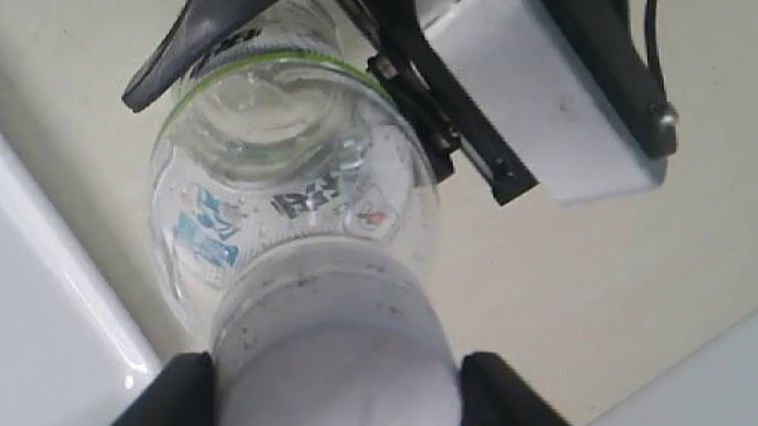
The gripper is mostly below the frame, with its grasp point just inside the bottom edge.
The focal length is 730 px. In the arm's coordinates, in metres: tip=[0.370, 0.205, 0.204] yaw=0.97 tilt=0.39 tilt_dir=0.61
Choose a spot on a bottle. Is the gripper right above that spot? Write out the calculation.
Bottle: at (340, 390)
Where the gripper would land: (131, 41)
Error right in the image ≈ -0.005 m, ignoring height (the point only appears right of the landing spot because of the viewpoint)
Error up in the image ≈ 0.017 m, ignoring height (the point only appears below the landing spot because of the viewpoint)
Image right, in the arm's axes = (cos(yaw), sin(yaw)) = (cos(0.97), sin(0.97)) = (0.565, 0.825)
Image up, in the arm's axes = (-sin(yaw), cos(yaw)) = (-0.825, 0.565)
Move = error right * image right + error up * image up = -0.005 * (0.565, 0.825) + 0.017 * (-0.825, 0.565) = (-0.017, 0.005) m
New position = tip + move = (0.370, 0.205) + (-0.017, 0.005) = (0.353, 0.210) m
Distance to move = sqrt((-0.017)^2 + 0.005^2) = 0.018 m
Lined up (within 0.02 m)? 0.018 < 0.02, so yes
